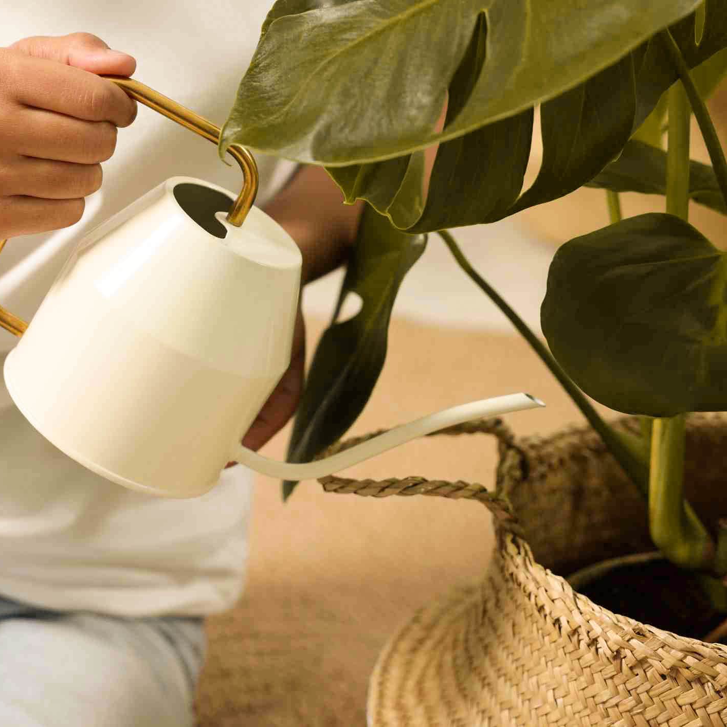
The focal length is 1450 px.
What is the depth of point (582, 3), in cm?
54.4
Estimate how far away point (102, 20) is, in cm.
87.7
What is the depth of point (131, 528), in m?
1.02
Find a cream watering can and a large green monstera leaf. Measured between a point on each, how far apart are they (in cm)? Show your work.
Cream watering can: pixel (176, 336), depth ≈ 64.3 cm
Large green monstera leaf: pixel (352, 338), depth ≈ 82.9 cm
Difference across the image ≈ 8.8 cm
Depth difference = 82.9 − 64.3 = 18.6 cm
Total distance = √(difference across the image² + depth difference²) = √(8.8² + 18.6²) = 20.6 cm
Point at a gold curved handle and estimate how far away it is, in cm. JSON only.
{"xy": [176, 117], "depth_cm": 65.3}
